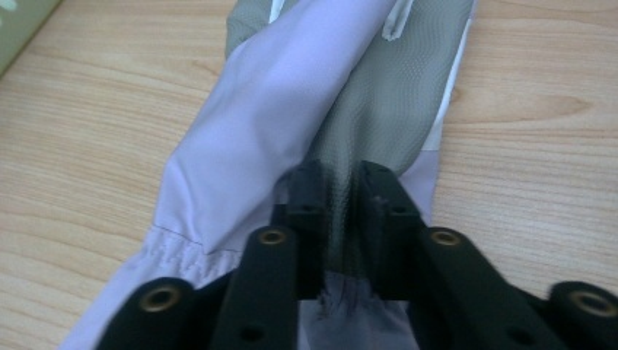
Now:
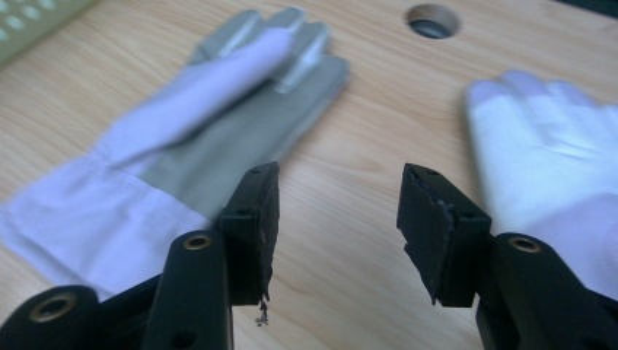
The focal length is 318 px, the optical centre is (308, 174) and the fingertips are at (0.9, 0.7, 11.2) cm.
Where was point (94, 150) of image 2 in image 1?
[151, 230]
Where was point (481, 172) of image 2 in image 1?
out of view
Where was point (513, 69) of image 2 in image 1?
out of view
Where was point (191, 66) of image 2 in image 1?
[240, 43]
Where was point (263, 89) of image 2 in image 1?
[376, 40]
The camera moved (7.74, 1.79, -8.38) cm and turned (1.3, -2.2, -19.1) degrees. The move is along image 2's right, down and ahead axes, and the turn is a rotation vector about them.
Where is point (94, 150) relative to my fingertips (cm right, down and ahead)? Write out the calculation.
Match in image 1: (151, 230)
Lens distortion: small
Without the rotation = (151, 230) rotated by (-1.3, 2.2, 19.1) degrees = (155, 185)
Shift in x = 155 - 94 = 61 px
Pixels from centre = 155 - 308 = -153 px
Depth = (focal length × move right - pixels from centre × move ahead) / shift = (318 × 7.74 - (-153) × (-8.38)) / 61 = (2461.32 - 1282.14) / 61 = 1179.18 / 61 = 19.3 cm
Right of the camera ≈ -13.2 cm
Down from the camera ≈ -1.5 cm
Offset = (right, down, depth) - fingertips = (-13.2, -1.5, 19.3) - (0.9, 0.7, 11.2) = (-14.1, -2.2, 8.1) cm
Between the fingers? no
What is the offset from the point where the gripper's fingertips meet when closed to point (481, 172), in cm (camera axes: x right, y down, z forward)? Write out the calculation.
Match in image 1: out of view, so can't triangulate
Depth by eye ≈ 19.3 cm
Right of the camera = (x - centre x) × depth / focal length = (481 - 308) × 19.3 / 318 = 10.5 cm
Down from the camera = (y - centre y) × depth / focal length = (172 - 174) × 19.3 / 318 = -0.1 cm
Offset = (right, down, depth) - fingertips = (10.5, -0.1, 19.3) - (0.9, 0.7, 11.2) = (9.6, -0.8, 8.1) cm
Between the fingers? no
